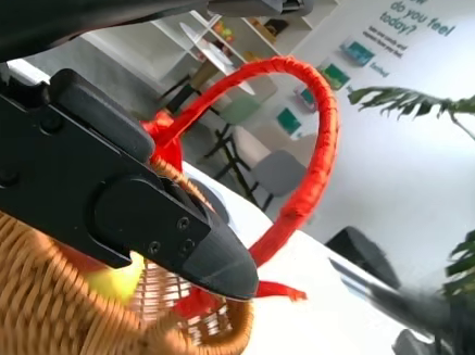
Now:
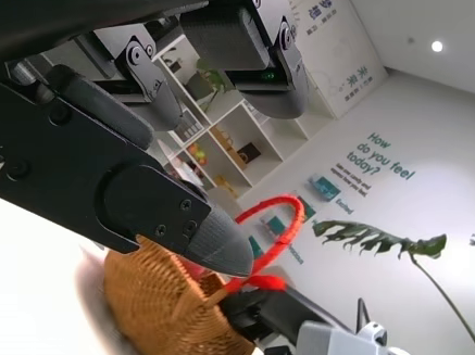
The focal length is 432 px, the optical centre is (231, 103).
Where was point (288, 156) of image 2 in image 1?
[318, 24]
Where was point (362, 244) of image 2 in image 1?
[400, 108]
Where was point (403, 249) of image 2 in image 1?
[443, 109]
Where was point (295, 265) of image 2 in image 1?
hidden
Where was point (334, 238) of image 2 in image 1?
[370, 104]
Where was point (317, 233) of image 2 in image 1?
[353, 102]
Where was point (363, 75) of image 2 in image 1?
out of view
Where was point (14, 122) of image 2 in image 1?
on the gripper
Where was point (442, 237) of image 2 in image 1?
out of view
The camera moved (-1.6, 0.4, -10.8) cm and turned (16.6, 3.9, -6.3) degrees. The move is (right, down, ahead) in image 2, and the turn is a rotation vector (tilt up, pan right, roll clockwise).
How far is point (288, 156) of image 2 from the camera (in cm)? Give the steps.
In image 1: (318, 24)
Lens distortion: small
Corrected for the turn = (318, 24) rotated by (-16.6, -3.9, 6.3) degrees = (288, 158)
Shift in y = 158 - 156 = 2 px, too small to triangulate
Depth by eye ~ 422.8 cm
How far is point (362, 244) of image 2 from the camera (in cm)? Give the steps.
In image 1: (400, 108)
Lens distortion: small
Corrected for the turn = (400, 108) rotated by (-16.6, -3.9, 6.3) degrees = (366, 253)
Shift in y = 253 - 244 = 9 px, too small to triangulate
Depth by eye ~ 202.6 cm
